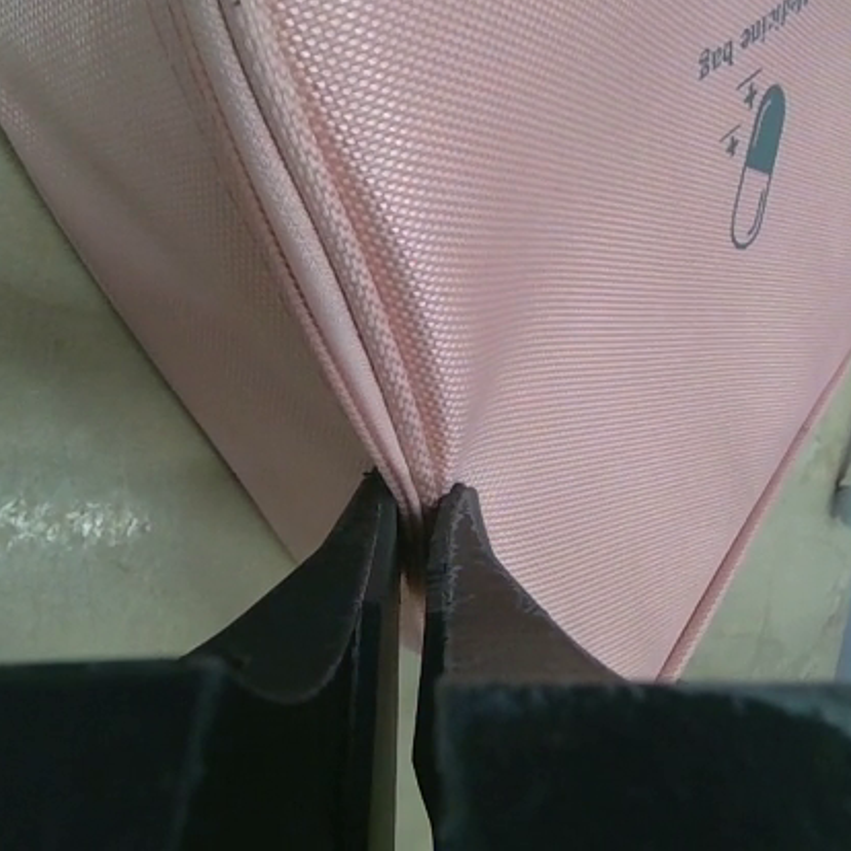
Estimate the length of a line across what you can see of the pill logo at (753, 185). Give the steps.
Physical size ≈ 4.1 cm
Edge pixels: (740, 248), (776, 85)
Size in the image = sqrt((776 - 740)^2 + (248 - 85)^2) = 167 px
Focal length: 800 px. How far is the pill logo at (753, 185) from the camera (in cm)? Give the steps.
Distance from the camera = focal length * physical size / size in the image = 800 * 4.1 / 167 = 19.6 cm
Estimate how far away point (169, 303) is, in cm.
16.1
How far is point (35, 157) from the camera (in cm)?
15.5
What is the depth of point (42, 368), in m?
0.17
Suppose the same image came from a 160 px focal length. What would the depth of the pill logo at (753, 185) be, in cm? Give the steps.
Distance from the camera = focal length * physical size / size in the image = 160 * 4.1 / 167 = 3.9 cm
